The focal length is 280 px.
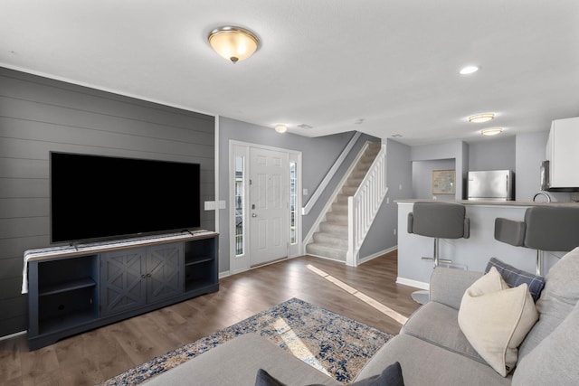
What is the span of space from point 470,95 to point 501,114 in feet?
4.05

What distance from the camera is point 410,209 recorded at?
12.7 ft

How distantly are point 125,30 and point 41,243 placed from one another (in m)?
2.16

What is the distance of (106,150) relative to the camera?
3090 mm

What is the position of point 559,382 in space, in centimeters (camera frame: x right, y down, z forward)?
(76, 53, 79)

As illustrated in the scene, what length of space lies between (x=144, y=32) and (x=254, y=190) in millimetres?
2924

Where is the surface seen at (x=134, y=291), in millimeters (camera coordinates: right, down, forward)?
(-1602, 1018, 2893)

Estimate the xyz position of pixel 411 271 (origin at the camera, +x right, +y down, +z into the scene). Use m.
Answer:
(1.68, 1.09, 3.88)

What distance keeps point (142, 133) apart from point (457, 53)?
11.0ft

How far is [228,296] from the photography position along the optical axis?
3430 mm

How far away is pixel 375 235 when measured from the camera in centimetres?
543

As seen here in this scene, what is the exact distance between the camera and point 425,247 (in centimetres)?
377

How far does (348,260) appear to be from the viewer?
4879 mm

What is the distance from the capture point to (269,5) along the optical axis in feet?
5.55

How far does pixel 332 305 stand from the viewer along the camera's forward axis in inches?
123

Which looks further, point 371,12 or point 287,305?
point 287,305

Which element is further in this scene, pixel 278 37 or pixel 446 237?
pixel 446 237

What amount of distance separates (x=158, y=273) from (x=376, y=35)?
308cm

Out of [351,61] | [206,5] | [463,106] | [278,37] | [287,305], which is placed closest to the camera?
[206,5]

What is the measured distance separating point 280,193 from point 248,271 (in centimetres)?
149

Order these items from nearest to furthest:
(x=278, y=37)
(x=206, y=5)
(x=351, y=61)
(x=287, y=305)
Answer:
(x=206, y=5) → (x=278, y=37) → (x=351, y=61) → (x=287, y=305)

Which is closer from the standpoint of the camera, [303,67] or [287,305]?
[303,67]

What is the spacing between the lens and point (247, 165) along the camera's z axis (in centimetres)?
451
